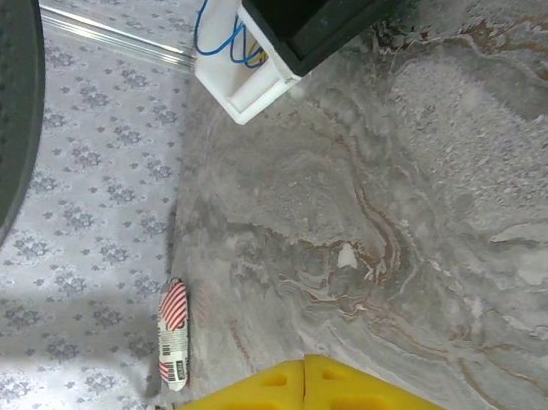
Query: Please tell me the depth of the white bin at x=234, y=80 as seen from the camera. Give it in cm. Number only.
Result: 39.5
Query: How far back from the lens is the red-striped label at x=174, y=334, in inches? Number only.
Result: 22.3
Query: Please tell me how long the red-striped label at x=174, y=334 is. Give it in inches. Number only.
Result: 6.4
